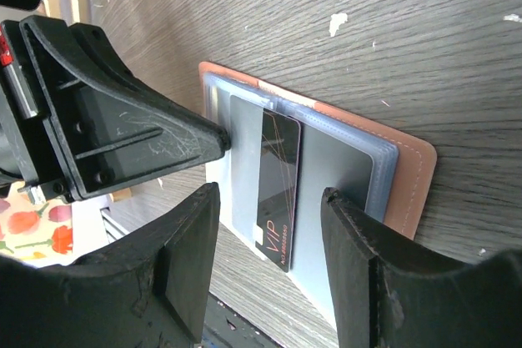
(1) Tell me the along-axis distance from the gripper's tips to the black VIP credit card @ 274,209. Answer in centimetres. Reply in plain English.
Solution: 1.4 cm or so.
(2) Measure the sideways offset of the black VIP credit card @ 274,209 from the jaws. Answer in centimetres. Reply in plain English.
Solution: Around 0.2 cm to the right.
